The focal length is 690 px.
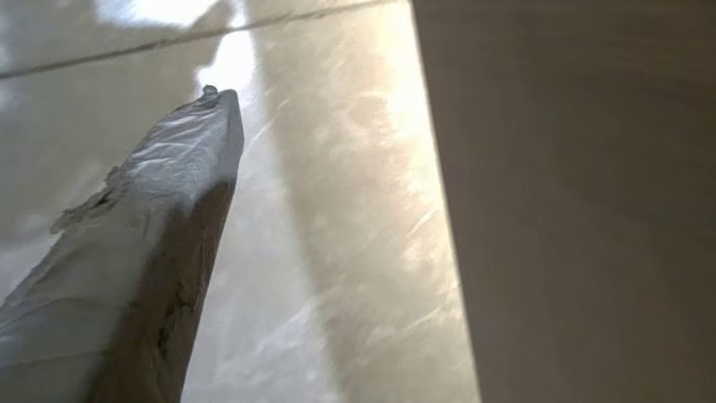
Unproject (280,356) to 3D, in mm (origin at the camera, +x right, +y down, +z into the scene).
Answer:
(-70, 145, 678)

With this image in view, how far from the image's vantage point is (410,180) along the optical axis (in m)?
0.680

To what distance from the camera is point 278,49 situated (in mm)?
620

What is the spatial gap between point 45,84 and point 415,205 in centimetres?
33.8

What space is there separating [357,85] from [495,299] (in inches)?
11.73

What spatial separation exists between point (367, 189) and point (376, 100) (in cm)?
8.4

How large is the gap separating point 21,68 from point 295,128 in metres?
0.220

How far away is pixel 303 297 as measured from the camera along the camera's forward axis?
67.6 centimetres

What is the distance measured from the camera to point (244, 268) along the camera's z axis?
0.652 metres

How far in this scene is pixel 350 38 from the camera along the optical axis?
2.090 ft

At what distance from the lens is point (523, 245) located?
361 millimetres

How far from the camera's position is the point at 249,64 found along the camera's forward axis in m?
0.617

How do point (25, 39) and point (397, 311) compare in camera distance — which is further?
point (397, 311)

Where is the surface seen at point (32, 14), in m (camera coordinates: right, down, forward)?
(-0.251, -0.147, 0.562)

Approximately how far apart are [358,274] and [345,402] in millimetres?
132

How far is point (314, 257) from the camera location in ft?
2.209

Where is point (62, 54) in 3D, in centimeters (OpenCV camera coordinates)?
(-23.4, -11.8, 57.7)

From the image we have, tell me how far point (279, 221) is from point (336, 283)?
0.084 metres

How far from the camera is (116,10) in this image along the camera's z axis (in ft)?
1.898
